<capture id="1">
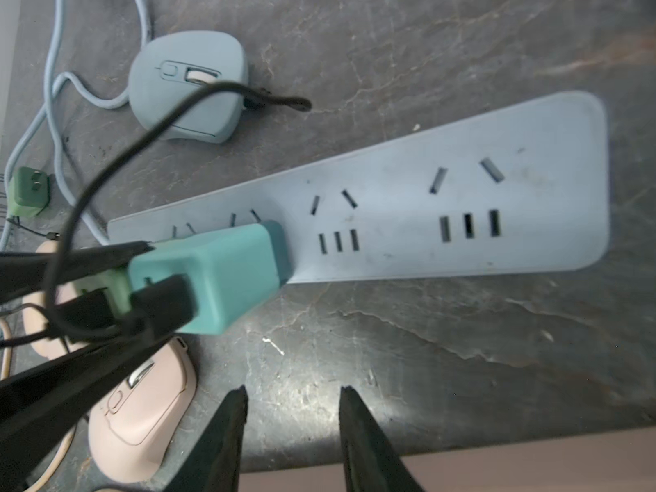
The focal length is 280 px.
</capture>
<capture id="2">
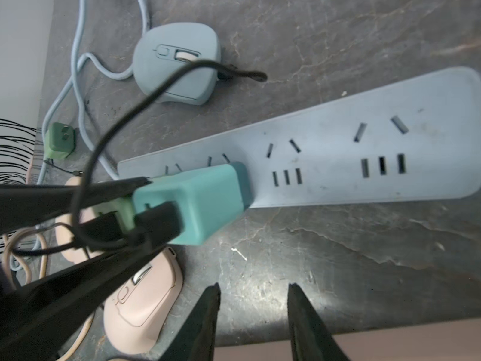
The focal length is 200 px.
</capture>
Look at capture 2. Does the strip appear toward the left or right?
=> Right.
